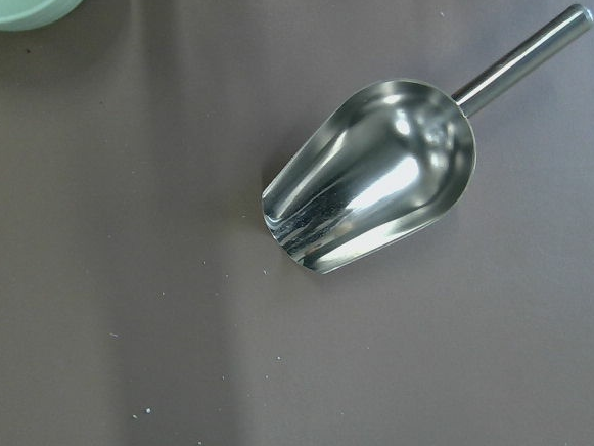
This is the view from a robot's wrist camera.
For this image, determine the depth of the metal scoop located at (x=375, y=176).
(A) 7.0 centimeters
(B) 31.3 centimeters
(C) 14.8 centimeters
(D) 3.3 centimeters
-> (B) 31.3 centimeters
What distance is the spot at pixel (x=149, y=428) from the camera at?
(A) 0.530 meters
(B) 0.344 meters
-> (B) 0.344 meters
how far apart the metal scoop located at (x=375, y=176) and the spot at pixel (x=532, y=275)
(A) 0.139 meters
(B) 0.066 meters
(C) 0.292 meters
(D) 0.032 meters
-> (A) 0.139 meters
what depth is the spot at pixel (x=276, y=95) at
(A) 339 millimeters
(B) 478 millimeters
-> (A) 339 millimeters
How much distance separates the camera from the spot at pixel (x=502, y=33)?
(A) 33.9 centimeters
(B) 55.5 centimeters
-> (A) 33.9 centimeters
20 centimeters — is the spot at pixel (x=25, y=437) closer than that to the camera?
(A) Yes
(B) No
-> (B) No
